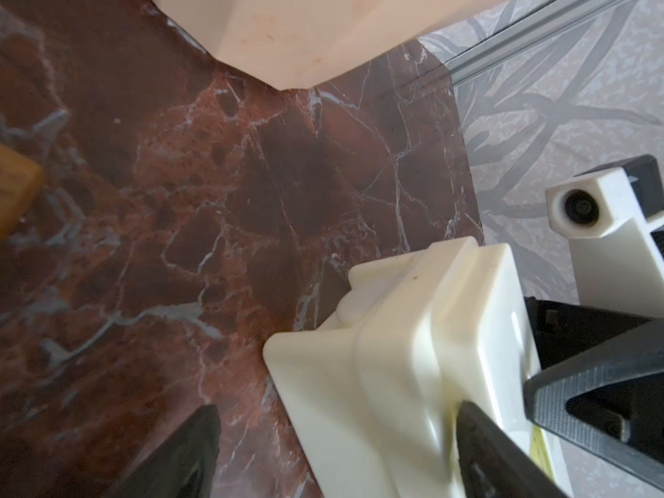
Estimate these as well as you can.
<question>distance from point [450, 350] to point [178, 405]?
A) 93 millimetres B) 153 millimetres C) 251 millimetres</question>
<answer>A</answer>
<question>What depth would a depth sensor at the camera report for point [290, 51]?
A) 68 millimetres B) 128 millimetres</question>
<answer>B</answer>
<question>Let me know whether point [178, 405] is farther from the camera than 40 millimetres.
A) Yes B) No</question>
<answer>A</answer>
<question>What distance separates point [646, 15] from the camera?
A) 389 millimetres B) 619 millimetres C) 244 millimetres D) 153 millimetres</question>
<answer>A</answer>
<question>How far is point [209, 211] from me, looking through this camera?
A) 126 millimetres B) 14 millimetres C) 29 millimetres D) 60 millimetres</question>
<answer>A</answer>
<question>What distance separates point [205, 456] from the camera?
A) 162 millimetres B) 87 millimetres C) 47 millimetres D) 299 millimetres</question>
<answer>B</answer>
